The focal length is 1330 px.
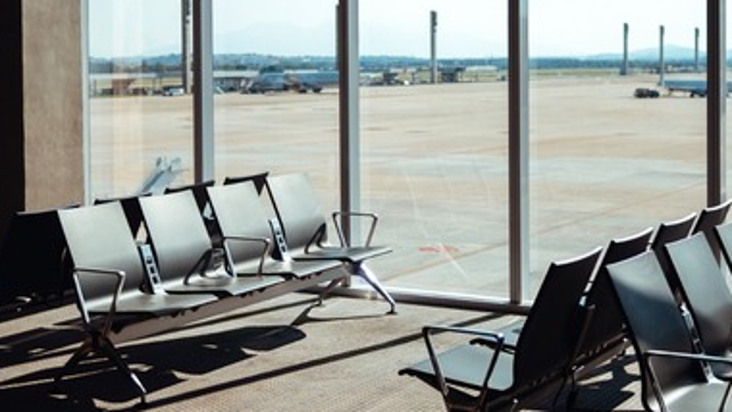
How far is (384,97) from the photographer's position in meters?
9.50

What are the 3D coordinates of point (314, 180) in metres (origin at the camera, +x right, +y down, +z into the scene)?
(-0.37, -0.19, 9.74)

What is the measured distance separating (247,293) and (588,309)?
2665 millimetres

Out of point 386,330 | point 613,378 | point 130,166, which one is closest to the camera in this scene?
point 613,378

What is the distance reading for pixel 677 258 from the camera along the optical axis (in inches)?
196

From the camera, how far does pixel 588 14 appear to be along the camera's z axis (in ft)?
28.3

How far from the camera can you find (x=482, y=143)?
905 cm

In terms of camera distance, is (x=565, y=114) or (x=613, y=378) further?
(x=565, y=114)

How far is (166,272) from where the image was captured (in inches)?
286

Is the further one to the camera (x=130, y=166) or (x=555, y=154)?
(x=130, y=166)

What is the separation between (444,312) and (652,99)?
1954 millimetres

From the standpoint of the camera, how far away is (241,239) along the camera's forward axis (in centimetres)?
772

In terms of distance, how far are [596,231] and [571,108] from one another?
84 cm

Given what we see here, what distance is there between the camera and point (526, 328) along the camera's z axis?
4824 mm

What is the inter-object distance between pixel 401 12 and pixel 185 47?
1.87 metres

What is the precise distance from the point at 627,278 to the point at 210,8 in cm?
617

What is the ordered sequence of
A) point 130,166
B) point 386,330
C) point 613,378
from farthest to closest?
point 130,166
point 386,330
point 613,378

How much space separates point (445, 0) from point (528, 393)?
4649mm

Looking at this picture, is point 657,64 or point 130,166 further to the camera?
point 130,166

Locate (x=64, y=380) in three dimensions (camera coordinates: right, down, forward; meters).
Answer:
(-1.57, 0.91, 7.00)

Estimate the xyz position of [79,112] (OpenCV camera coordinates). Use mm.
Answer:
(-2248, -736, 10517)

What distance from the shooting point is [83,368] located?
723 centimetres

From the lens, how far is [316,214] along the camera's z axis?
8644 mm
